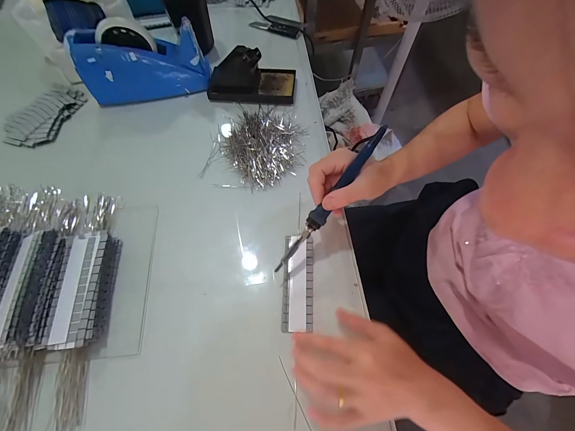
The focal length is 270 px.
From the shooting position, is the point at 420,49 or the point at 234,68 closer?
the point at 234,68

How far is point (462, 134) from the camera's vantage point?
1.350 feet

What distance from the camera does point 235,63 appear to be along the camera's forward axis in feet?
1.568

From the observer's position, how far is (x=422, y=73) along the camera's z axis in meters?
1.626

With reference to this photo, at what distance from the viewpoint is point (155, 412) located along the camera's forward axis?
1.052ft

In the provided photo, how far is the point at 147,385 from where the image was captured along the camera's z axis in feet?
1.081

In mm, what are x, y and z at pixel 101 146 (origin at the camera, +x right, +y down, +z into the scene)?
(-331, -122, 488)

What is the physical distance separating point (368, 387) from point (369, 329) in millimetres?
60

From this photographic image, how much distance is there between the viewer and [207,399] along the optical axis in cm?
33.8

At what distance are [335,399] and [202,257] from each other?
243 mm

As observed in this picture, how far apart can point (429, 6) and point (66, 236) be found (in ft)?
3.450

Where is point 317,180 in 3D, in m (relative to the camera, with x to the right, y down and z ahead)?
(0.037, -0.042, 0.333)

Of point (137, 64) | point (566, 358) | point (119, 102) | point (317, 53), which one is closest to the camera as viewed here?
point (566, 358)

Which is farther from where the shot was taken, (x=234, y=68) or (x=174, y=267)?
(x=234, y=68)

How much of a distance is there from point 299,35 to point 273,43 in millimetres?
65

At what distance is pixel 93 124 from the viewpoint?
1.611 feet

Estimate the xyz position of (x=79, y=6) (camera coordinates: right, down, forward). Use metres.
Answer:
(-0.339, -0.340, 0.444)

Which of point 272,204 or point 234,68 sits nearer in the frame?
point 272,204

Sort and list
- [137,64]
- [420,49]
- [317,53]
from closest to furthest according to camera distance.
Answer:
[137,64], [317,53], [420,49]

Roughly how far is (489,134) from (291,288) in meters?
0.378

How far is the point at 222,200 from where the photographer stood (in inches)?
16.87

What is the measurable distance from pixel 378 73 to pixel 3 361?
1.695 metres

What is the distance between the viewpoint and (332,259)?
0.383m
